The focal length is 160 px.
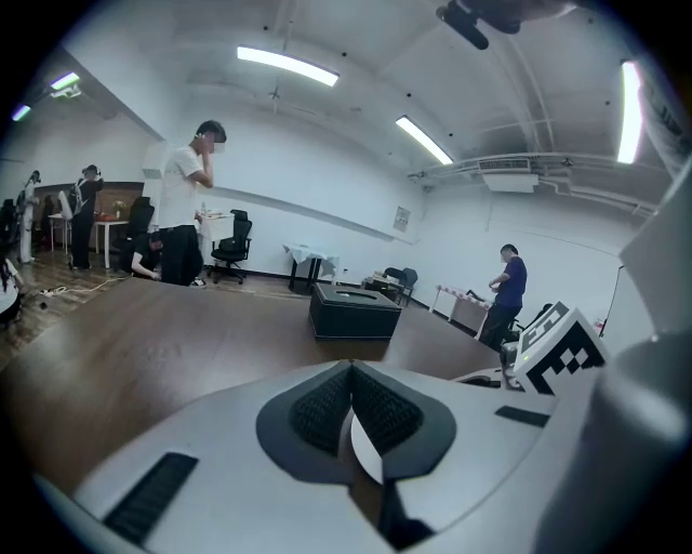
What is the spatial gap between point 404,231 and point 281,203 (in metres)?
3.240

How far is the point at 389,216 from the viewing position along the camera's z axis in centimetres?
405.8

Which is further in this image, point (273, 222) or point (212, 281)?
point (273, 222)

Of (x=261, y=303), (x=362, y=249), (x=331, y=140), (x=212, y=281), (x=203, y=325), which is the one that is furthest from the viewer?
(x=362, y=249)

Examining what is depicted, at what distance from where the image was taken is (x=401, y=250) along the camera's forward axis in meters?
4.566

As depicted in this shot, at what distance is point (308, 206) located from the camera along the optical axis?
321.2 centimetres

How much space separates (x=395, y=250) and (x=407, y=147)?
2622 millimetres

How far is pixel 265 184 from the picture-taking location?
8.953ft

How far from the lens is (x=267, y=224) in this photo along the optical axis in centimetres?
301.7

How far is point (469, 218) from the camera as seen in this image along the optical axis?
3.260m

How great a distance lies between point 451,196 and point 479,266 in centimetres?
202.3

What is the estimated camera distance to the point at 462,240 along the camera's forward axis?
3.418m

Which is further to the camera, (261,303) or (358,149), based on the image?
(358,149)

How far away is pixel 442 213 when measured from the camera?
388.4cm

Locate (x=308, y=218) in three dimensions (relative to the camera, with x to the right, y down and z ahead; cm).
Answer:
(-84.9, -127.3, 333.1)

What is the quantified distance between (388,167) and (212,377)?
15.271 feet

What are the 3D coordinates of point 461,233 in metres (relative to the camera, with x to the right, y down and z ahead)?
(2.727, -1.077, 3.447)
